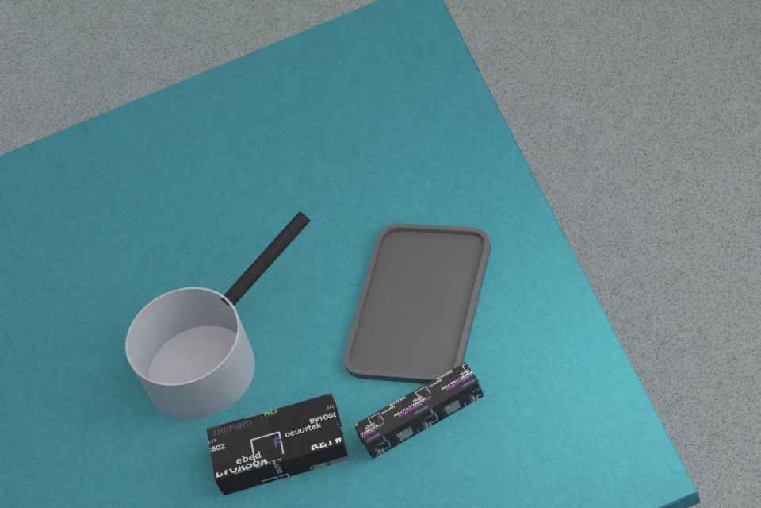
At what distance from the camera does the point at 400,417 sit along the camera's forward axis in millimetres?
3244

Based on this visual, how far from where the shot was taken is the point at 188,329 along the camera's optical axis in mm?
3462

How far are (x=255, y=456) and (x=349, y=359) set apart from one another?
213mm

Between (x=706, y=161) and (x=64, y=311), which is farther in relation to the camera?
(x=706, y=161)

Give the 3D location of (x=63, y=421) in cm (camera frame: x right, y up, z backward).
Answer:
(-46.5, -24.5, -341.7)

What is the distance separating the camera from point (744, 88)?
14.436 feet

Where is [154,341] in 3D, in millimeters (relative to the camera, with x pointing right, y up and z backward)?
(-332, -129, -3436)

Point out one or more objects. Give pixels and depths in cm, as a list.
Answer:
- box (418, 410): 324.4 cm
- pot (200, 342): 344.4 cm

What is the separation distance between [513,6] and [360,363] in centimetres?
147.8

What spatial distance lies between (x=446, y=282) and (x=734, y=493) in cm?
77.5

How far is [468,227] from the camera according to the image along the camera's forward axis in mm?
3451

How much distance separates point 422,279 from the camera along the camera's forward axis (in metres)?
3.424

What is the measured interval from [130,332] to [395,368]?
0.387m

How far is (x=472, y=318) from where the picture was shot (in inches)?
132.25

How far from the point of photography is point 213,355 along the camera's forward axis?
11.235 ft

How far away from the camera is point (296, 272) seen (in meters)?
3.488

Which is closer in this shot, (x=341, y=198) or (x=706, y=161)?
(x=341, y=198)

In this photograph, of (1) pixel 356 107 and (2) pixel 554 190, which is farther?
(2) pixel 554 190
